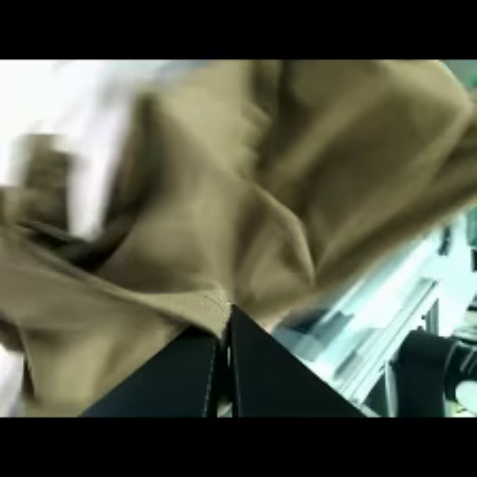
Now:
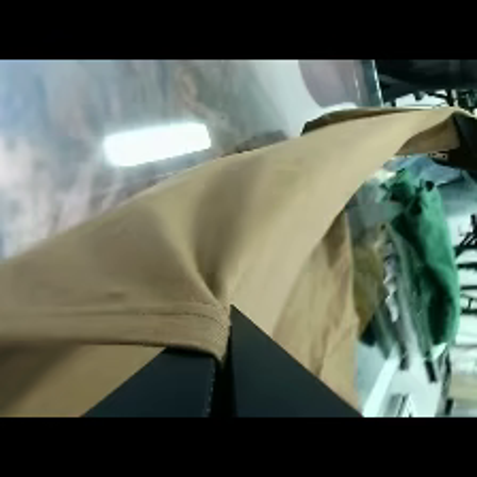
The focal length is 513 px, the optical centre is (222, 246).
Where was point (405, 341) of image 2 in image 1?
[451, 225]
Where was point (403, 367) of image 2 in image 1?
[443, 251]
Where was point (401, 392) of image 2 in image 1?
[432, 277]
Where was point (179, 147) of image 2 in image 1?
out of view
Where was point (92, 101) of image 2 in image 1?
out of view
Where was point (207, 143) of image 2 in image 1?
out of view
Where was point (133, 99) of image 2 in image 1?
out of view
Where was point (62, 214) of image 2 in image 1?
out of view
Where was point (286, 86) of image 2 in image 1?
out of view
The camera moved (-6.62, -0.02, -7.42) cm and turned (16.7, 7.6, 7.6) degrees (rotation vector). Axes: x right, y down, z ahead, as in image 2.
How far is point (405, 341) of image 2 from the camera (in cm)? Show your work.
Same point in image 1: (451, 225)
Lens distortion: small
Without the rotation = (451, 225) rotated by (-16.7, -7.6, -7.6) degrees = (383, 349)
Disparity in x = 383 - 405 = -22 px
Pixels from centre = 383 - 222 = 161 px
Depth = (focal length × move right - pixels from centre × move ahead) / disparity = (513 × (-6.62) - 161 × (-7.42)) / (-22) = (-3396.06 - (-1194.62)) / (-22) = -2201.44 / (-22) = 100.1 cm
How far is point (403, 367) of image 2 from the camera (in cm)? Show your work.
Same point in image 1: (443, 251)
Lens distortion: small
Without the rotation = (443, 251) rotated by (-16.7, -7.6, -7.6) degrees = (381, 376)
Disparity in x = 381 - 403 = -22 px
Pixels from centre = 381 - 222 = 159 px
Depth = (focal length × move right - pixels from centre × move ahead) / disparity = (513 × (-6.62) - 159 × (-7.42)) / (-22) = (-3396.06 - (-1179.78)) / (-22) = -2216.28 / (-22) = 100.7 cm
